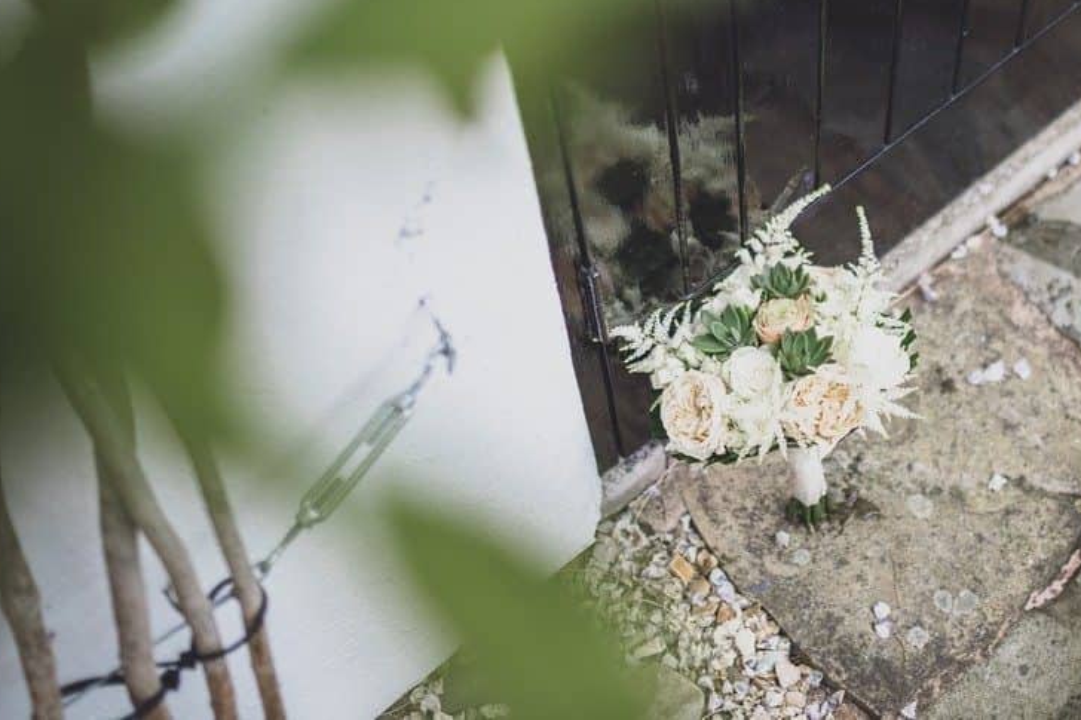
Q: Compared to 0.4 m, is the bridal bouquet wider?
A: No.
